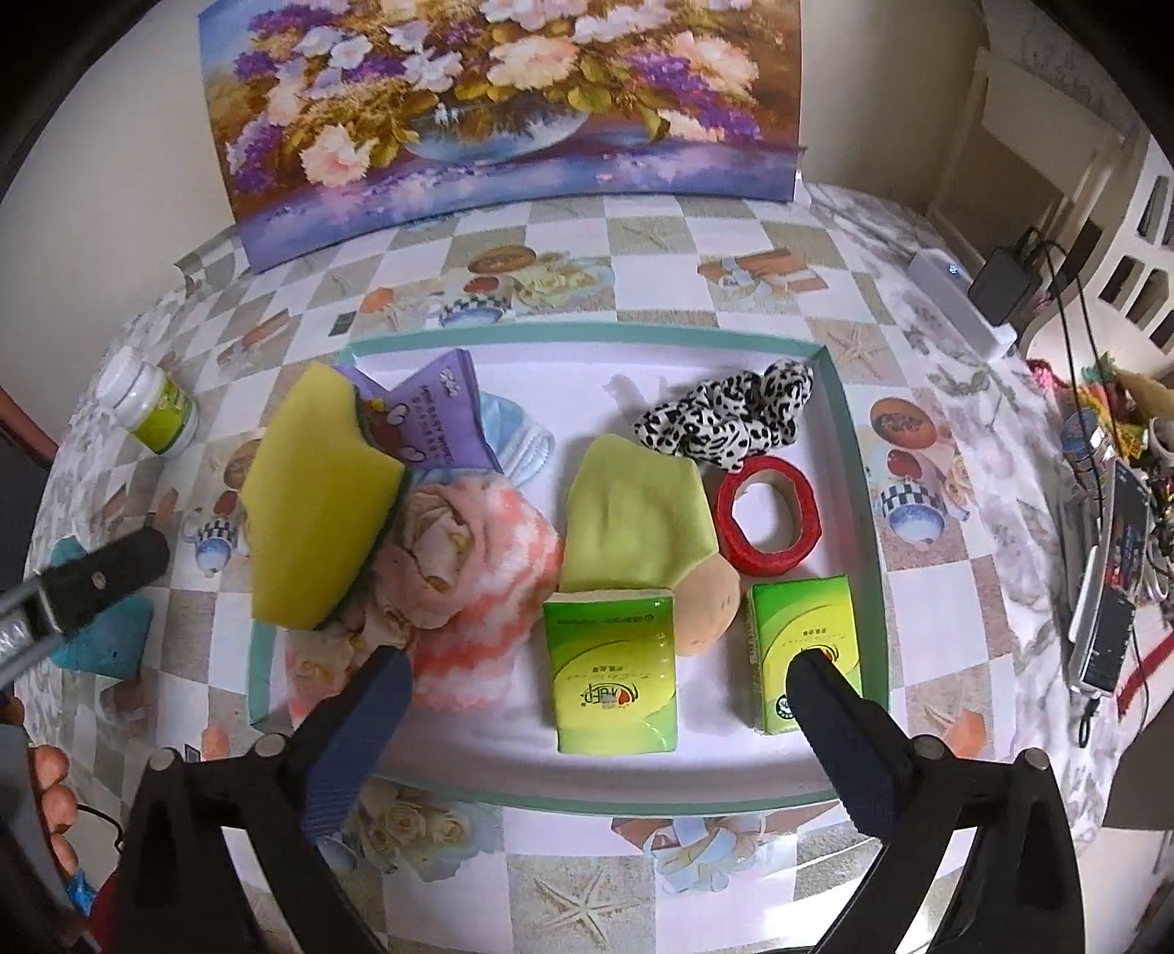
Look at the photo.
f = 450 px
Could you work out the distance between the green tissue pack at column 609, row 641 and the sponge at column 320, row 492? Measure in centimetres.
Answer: 10.9 cm.
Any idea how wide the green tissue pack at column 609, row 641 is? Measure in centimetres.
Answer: 4.4 cm.
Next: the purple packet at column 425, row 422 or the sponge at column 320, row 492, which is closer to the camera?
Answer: The sponge.
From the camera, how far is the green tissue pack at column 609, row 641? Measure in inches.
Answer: 6.1 in.
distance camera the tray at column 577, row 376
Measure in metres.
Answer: 0.249 m.
